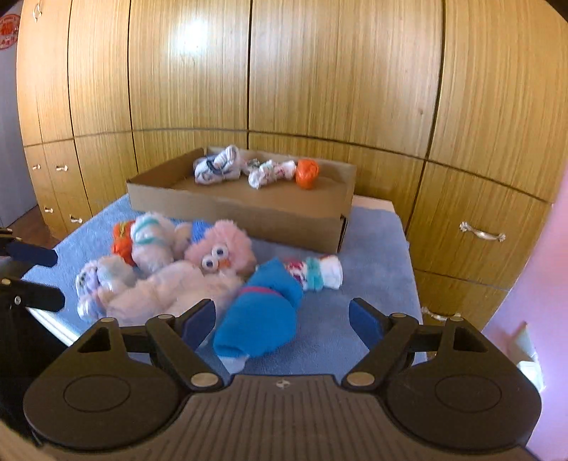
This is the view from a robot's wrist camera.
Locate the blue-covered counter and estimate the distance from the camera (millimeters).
(373,248), 307 millimeters

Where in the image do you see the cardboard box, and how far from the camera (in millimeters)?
(248,209), 291 millimeters

